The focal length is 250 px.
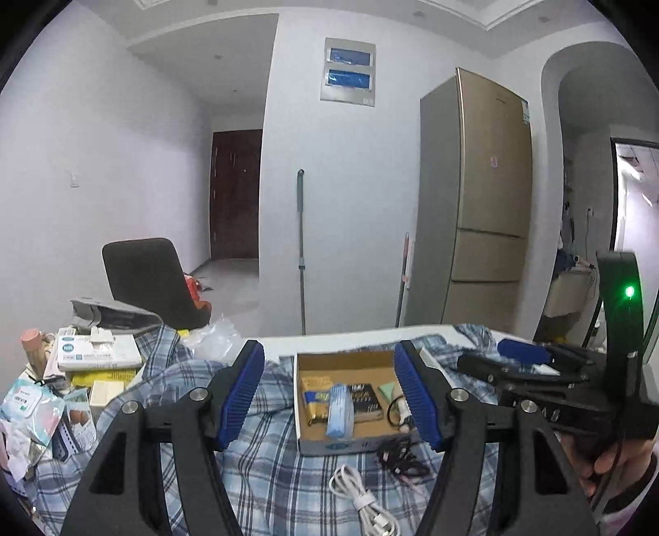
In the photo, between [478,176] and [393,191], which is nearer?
[478,176]

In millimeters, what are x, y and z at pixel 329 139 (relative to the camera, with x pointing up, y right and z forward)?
(797, 2, 1303)

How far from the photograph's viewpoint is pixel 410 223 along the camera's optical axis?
1498mm

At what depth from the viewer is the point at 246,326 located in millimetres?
2072

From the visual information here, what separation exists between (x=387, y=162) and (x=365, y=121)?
29.0 cm

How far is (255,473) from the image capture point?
0.214m

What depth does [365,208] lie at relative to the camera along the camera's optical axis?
1443 mm

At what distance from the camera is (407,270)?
1.584 metres

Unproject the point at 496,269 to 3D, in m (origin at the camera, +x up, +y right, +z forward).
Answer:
(0.046, 0.866, 1.107)

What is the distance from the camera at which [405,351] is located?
9.9cm

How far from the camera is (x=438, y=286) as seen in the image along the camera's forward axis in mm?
1235

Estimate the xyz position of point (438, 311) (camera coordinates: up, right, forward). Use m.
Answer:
(-0.175, 0.569, 1.234)

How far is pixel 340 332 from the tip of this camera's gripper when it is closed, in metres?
1.553

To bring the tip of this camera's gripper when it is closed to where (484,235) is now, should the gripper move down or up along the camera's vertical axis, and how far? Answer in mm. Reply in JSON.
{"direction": "up", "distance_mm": 241}

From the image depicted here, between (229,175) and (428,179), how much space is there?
3.365m

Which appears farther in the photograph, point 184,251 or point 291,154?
point 184,251

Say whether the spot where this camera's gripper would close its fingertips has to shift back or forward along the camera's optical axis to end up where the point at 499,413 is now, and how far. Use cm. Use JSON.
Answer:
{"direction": "back", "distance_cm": 7.3}

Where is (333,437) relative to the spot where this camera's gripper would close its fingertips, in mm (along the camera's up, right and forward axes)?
(-151, 5, 125)

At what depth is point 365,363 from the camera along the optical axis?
43.9 cm

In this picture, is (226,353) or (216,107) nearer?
(226,353)

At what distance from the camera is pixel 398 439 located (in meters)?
0.264

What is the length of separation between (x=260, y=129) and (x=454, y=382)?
4.209 meters

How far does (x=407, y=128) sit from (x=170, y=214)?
102.66 inches

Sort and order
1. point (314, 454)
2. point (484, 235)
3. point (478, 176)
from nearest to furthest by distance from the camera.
1. point (314, 454)
2. point (478, 176)
3. point (484, 235)

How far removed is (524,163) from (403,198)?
78.0cm

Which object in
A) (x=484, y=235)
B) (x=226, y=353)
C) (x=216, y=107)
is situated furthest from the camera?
(x=216, y=107)

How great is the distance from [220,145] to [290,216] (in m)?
3.166
